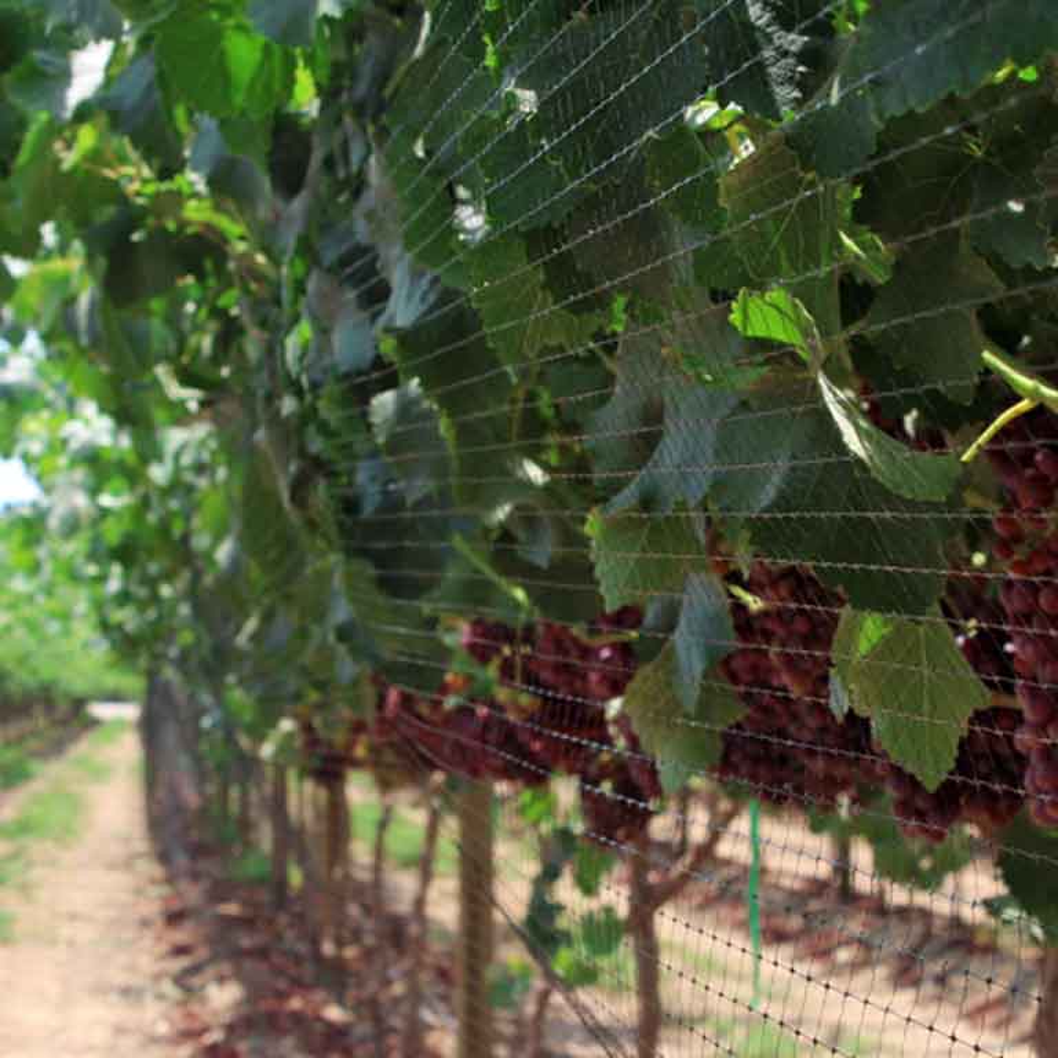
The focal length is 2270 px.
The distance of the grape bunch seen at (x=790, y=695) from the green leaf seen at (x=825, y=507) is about 1 ft.
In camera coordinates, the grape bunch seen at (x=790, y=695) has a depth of 6 ft.
